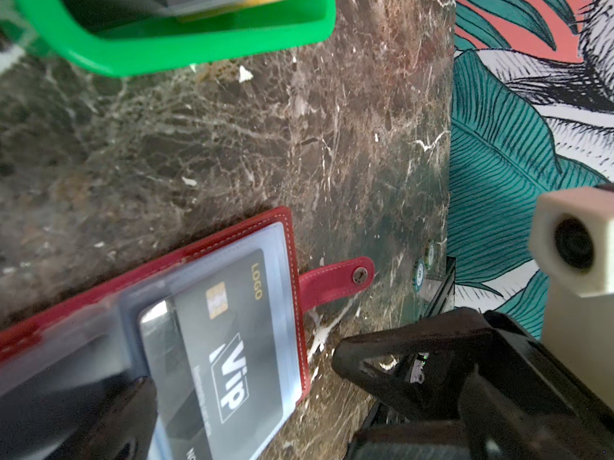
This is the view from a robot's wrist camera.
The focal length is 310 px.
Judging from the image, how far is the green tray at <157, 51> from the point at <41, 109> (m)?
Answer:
Around 0.042 m
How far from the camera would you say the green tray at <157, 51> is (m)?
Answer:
Around 0.058 m
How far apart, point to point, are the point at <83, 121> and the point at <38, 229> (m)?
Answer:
Around 0.029 m
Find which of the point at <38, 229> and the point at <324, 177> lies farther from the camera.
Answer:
The point at <324, 177>
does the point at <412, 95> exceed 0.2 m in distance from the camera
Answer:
Yes
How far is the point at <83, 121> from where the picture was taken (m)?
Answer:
Around 0.084 m
